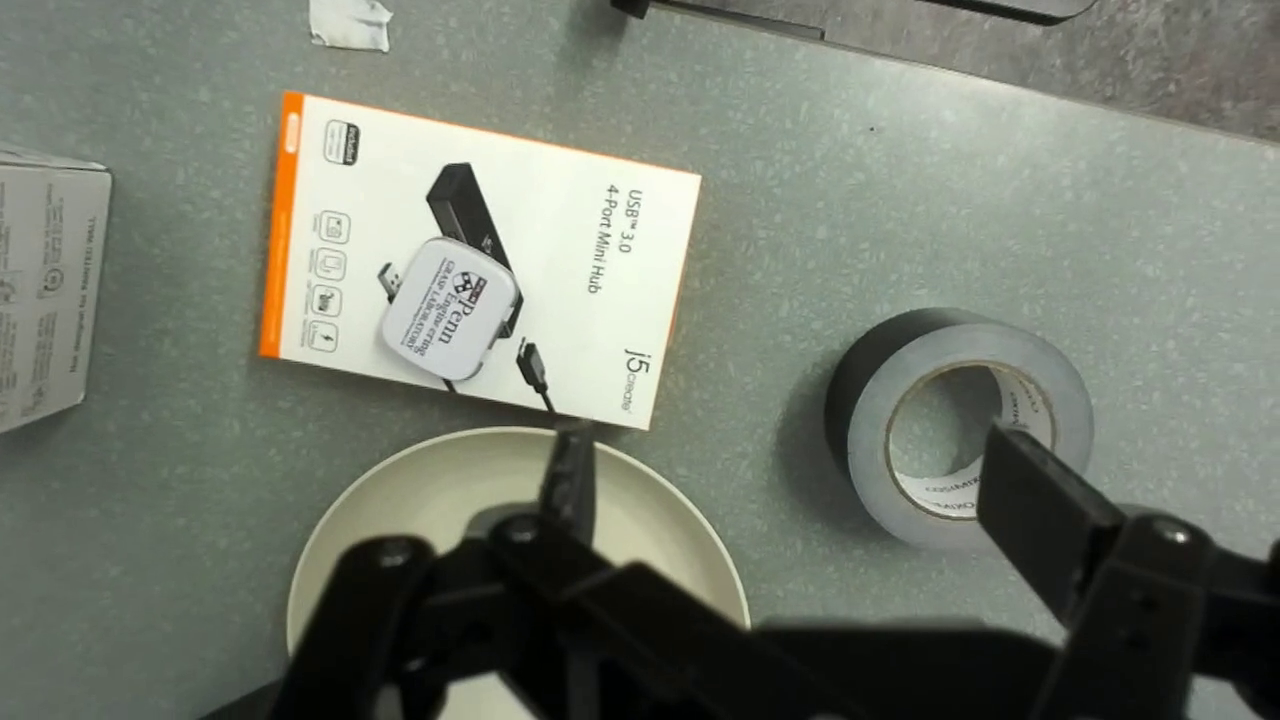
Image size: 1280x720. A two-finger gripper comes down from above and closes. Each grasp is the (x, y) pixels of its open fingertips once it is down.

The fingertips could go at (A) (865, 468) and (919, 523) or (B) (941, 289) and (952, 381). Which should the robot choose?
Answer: B

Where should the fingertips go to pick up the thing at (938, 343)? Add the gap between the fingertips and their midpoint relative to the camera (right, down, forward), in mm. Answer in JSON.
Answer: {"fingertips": [[965, 384], [1029, 310]], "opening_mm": 48, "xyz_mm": [179, -8, 372]}

